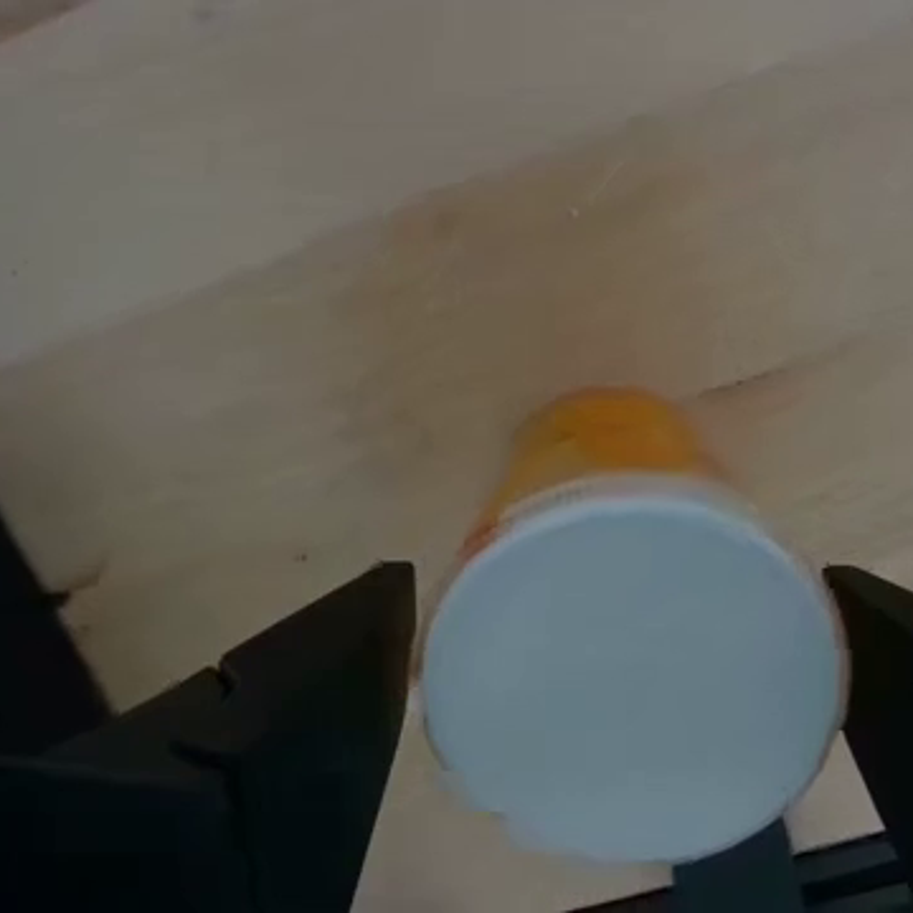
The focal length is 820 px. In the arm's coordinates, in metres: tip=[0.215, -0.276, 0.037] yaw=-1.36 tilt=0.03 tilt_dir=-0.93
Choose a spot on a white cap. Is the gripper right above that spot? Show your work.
White cap: at (635, 670)
Where the gripper would land: (627, 607)
Offset right in the picture ≈ -0.004 m
Offset up in the picture ≈ 0.011 m (measured in the arm's xy plane; from this camera angle, the point appears below the landing spot)
Picture right, in the arm's axes = (cos(yaw), sin(yaw)) = (cos(-1.36), sin(-1.36)) = (0.209, -0.978)
Picture up, in the arm's axes = (-sin(yaw), cos(yaw)) = (0.978, 0.209)
Move = offset right · picture right + offset up · picture up = -0.004 · (0.209, -0.978) + 0.011 · (0.978, 0.209) = (0.010, 0.006) m
Target = tip + move = (0.215, -0.276) + (0.010, 0.006) = (0.225, -0.270) m
Distance to move = √(0.010² + 0.006²) = 0.012 m
Lined up (within 0.02 m)? 0.012 < 0.02, so yes
